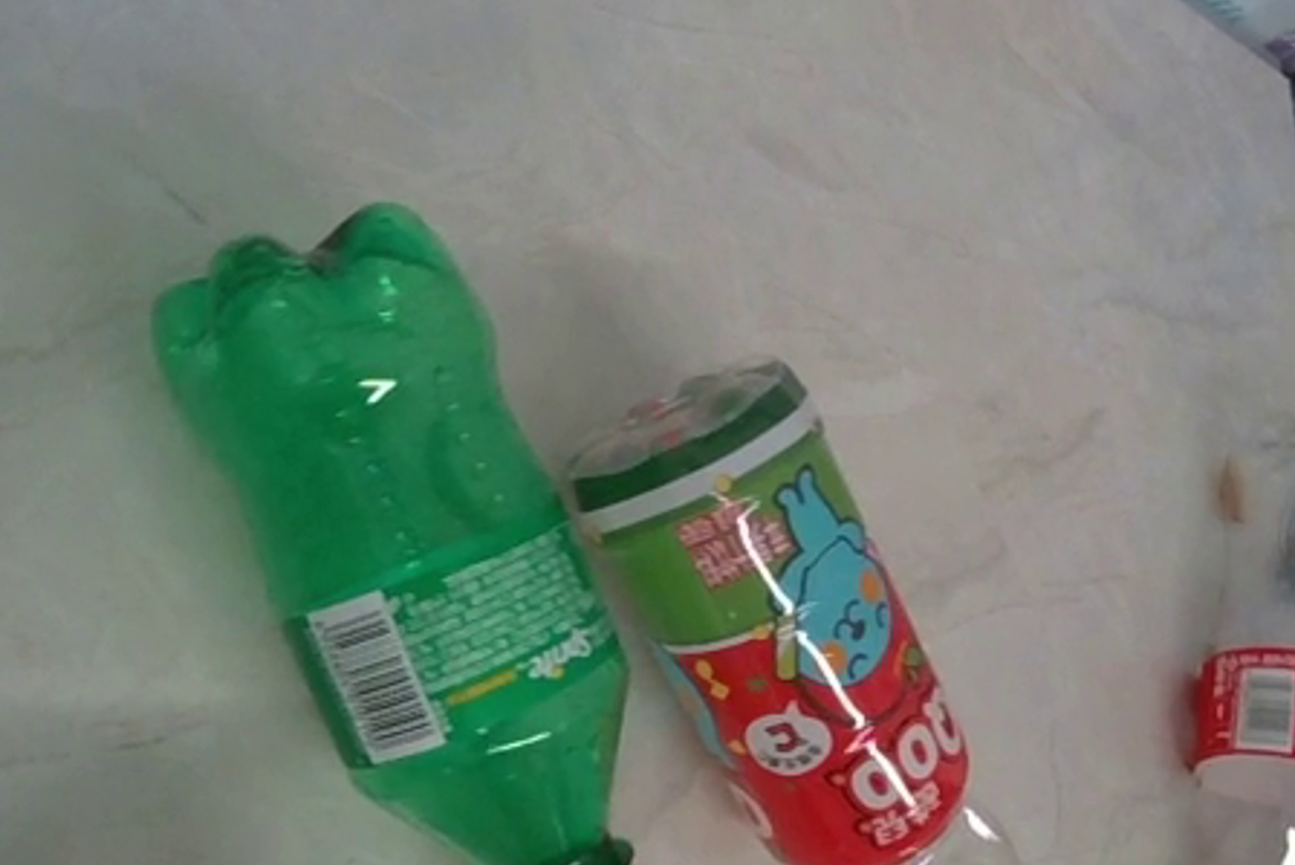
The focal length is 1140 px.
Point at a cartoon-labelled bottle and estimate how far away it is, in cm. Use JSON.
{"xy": [709, 496], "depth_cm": 24.5}
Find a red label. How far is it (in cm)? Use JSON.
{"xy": [1287, 704], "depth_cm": 43.2}
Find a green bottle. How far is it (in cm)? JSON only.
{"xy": [446, 626], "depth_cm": 20.8}
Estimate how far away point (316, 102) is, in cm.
26.9
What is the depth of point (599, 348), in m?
0.31
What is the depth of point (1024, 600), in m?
0.42
